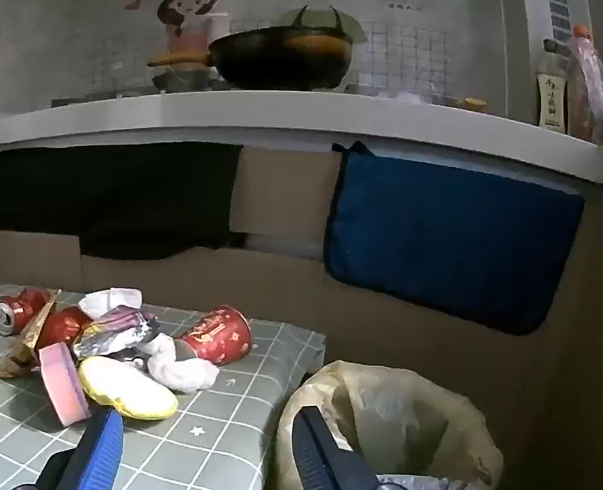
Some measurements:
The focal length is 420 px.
[INFO] point [409, 435] depth (from camera): 16.8 inches
[INFO] farther one between point [77, 322] and point [544, 340]: Point [544, 340]
[INFO] point [544, 340]–point [77, 322] distance: 26.5 inches
[INFO] farther target (point [373, 232], point [502, 17]): Point [502, 17]
[INFO] point [460, 344] distance from lens: 23.4 inches
[INFO] range to point [440, 184]: 21.7 inches
